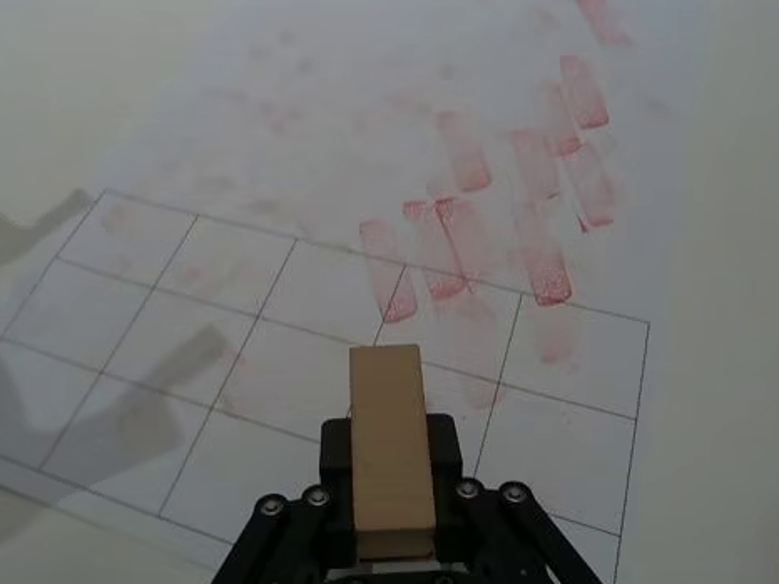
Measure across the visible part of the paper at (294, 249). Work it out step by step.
Real size: about 21.3 cm
Edge pixels: (80, 224), (664, 294)
Size in pixels = sqrt((664 - 80)^2 + (294 - 224)^2) = 588 px
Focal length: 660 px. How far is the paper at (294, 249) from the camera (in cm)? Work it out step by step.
Distance = focal length * real size / size in pixels = 660 * 21.3 / 588 = 23.9 cm
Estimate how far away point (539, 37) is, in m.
0.282
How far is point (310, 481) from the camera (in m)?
0.193
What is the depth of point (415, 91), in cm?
27.3
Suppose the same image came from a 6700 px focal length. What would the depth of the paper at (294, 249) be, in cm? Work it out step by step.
Distance = focal length * real size / size in pixels = 6700 * 21.3 / 588 = 242.7 cm
